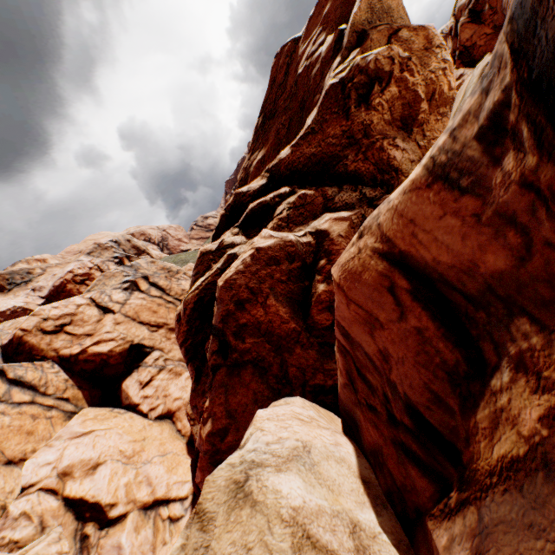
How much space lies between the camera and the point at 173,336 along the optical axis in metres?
27.5

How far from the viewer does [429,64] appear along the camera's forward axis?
38.5 ft

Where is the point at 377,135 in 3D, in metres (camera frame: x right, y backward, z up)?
(4.28, -11.87, 6.06)

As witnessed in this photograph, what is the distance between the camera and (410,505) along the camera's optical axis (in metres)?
4.54

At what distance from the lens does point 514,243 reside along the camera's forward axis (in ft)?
10.6

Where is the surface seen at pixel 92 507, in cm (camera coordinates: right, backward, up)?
(-927, -1390, -1153)

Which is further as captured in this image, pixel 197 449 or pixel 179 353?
pixel 179 353

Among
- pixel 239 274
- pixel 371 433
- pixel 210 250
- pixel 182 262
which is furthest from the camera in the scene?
pixel 182 262

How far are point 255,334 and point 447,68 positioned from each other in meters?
13.8

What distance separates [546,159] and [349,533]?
17.7ft

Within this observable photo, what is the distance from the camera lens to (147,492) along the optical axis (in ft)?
46.8

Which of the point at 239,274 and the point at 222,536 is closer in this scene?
the point at 222,536

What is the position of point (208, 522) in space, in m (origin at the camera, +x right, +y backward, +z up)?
(-1.02, -4.11, -3.63)

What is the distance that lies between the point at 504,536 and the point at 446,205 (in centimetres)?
378

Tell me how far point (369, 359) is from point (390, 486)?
7.20 feet

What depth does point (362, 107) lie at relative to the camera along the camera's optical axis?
11.7 meters

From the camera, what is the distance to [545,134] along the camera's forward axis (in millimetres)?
2797

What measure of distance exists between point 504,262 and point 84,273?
254 feet

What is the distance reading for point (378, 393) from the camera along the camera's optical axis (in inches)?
205

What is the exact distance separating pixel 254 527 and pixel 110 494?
1532cm

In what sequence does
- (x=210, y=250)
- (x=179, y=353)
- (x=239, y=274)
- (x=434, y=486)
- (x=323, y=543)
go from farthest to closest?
(x=179, y=353) > (x=210, y=250) > (x=239, y=274) > (x=434, y=486) > (x=323, y=543)

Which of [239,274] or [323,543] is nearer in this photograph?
[323,543]

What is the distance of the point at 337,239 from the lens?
9.26m
